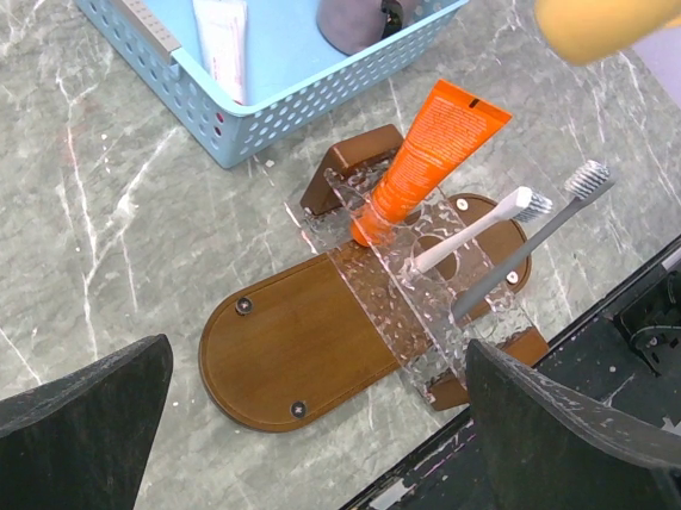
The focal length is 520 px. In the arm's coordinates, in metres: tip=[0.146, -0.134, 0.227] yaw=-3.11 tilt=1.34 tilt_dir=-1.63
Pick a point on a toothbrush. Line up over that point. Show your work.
Toothbrush: pixel (589, 181)
Where the gripper would land: (210, 446)
Error right in the picture ≈ 0.143 m
Error up in the picture ≈ 0.109 m
Picture right, in the arm's axes = (cos(yaw), sin(yaw)) = (cos(-3.11), sin(-3.11)) = (-1.000, -0.032)
Picture up, in the arm's axes = (-sin(yaw), cos(yaw)) = (0.032, -1.000)
Move = error right × picture right + error up × picture up = 0.143 × (-1.000, -0.032) + 0.109 × (0.032, -1.000) = (-0.140, -0.114) m
New position = tip + move = (0.146, -0.134) + (-0.140, -0.114) = (0.006, -0.248) m
Distance to move = √((-0.140)² + (-0.114)²) = 0.181 m
Lined up before moving (within 0.02 m)? 0.181 ≥ 0.02, so no
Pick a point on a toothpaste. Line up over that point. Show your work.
Toothpaste: pixel (217, 38)
Where the gripper would land: (210, 446)
Error right in the picture ≈ -0.035 m
Error up in the picture ≈ 0.324 m
Picture right, in the arm's axes = (cos(yaw), sin(yaw)) = (cos(-3.11), sin(-3.11)) = (-1.000, -0.032)
Picture up, in the arm's axes = (-sin(yaw), cos(yaw)) = (0.032, -1.000)
Move = error right × picture right + error up × picture up = -0.035 × (-1.000, -0.032) + 0.324 × (0.032, -1.000) = (0.045, -0.323) m
New position = tip + move = (0.146, -0.134) + (0.045, -0.323) = (0.191, -0.457) m
Distance to move = √(0.045² + (-0.323)²) = 0.326 m
Lined up before moving (within 0.02 m)? 0.326 ≥ 0.02, so no
